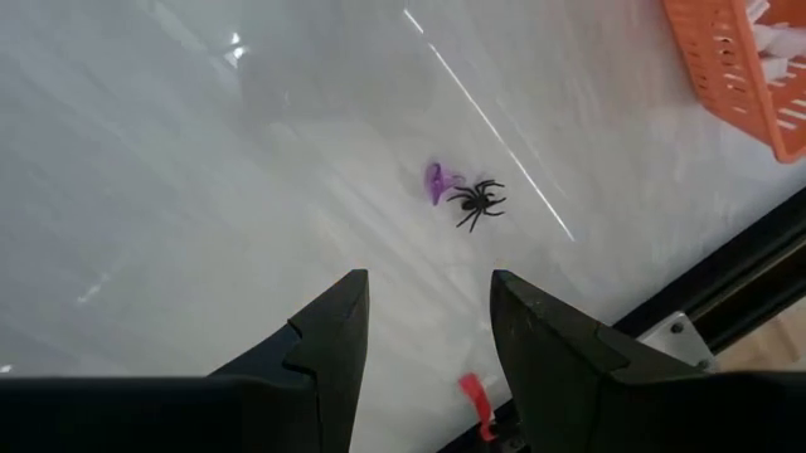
How far ahead along the tool axis is the black spider at (476,201) from the TCP?
=> Estimated 13.6 centimetres.
Give me the side offset to the black spider at (476,201), measured from the fingertips.
=> 3.4 centimetres to the right, more or less.
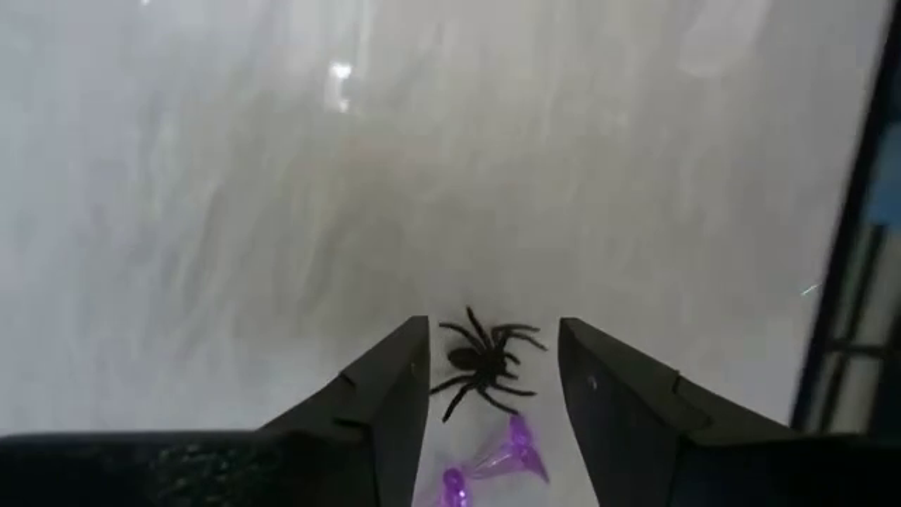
How far ahead along the tool axis is the black spider at (483,358) from the TCP?
=> Estimated 1.3 centimetres.
Give me the side offset to the black spider at (483,358), measured from the fingertips.
=> 0.2 centimetres to the left, more or less.
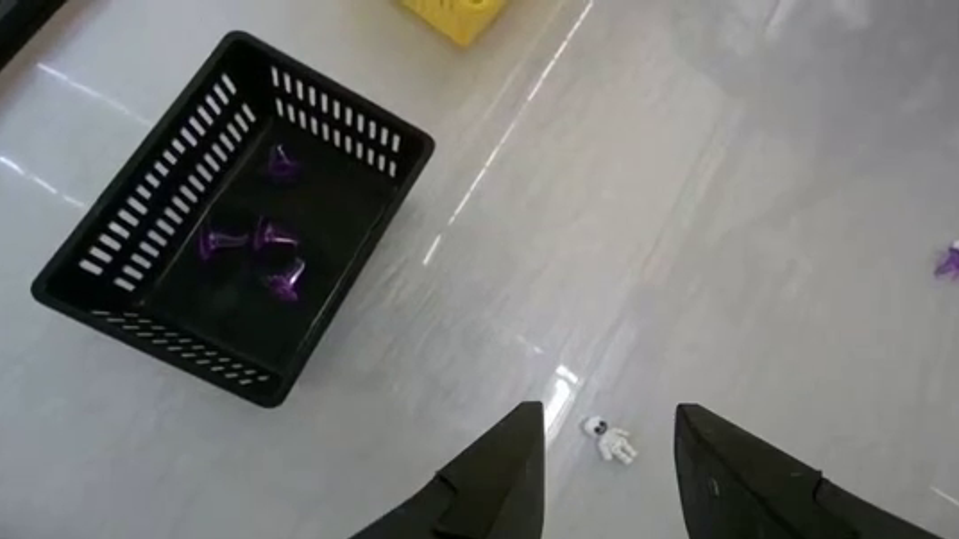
How far ahead along the tool axis is the small purple trinket at (281,280) from the TCP?
=> Estimated 20.6 centimetres.
Give me the side offset to the black basket at (186,307), measured from the fingertips.
=> 20.5 centimetres to the left, more or less.
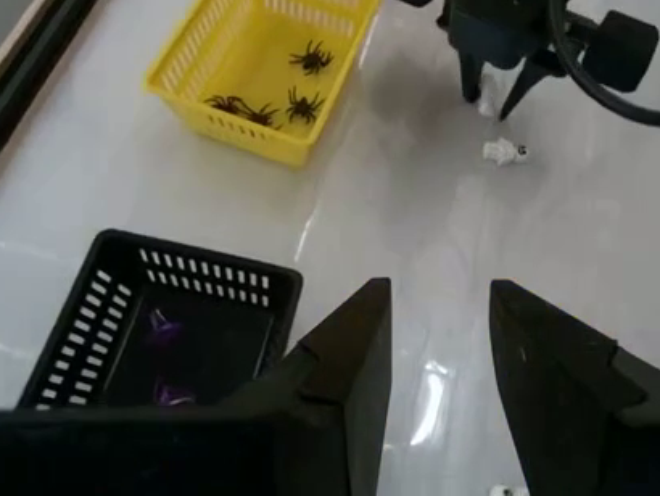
How far ahead along the tool axis is the yellow basket at (282,2) from the TCP?
=> Estimated 34.3 centimetres.
Give me the side offset to the small black spider at (317,58), measured from the fingertips.
=> 7.2 centimetres to the left, more or less.
